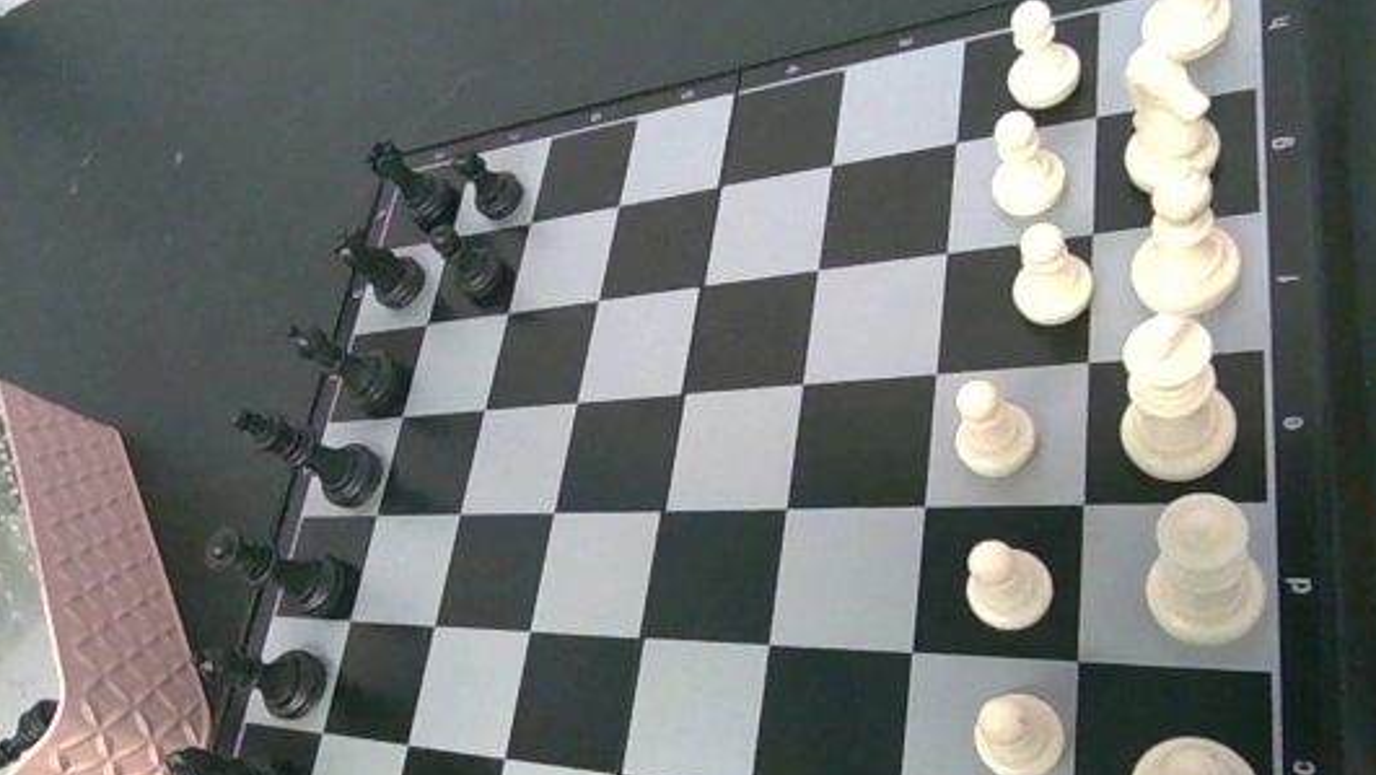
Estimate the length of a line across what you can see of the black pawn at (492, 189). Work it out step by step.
Physical size ≈ 2.3 cm
Edges: (459, 156), (514, 211)
Size in the image = √((514 - 459)² + (211 - 156)²) = 78 px
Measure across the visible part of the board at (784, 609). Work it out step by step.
Physical size ≈ 27.5 cm
Edges: (233, 741), (1335, 478)
Size in the image = √((1335 - 233)² + (741 - 478)²) = 1133 px
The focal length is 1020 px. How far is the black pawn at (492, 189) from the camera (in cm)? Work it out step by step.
Depth = focal length · physical size / size in the image = 1020 · 2.3 / 78 = 30.1 cm
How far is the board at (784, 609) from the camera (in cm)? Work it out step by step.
Depth = focal length · physical size / size in the image = 1020 · 27.5 / 1133 = 24.8 cm
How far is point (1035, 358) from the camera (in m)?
0.215
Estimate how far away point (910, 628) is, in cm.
20.7
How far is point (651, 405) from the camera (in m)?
0.261
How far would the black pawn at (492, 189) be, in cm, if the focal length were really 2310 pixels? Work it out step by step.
Depth = focal length · physical size / size in the image = 2310 · 2.3 / 78 = 68.1 cm
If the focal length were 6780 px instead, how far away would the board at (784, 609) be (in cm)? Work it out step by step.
Depth = focal length · physical size / size in the image = 6780 · 27.5 / 1133 = 164.6 cm
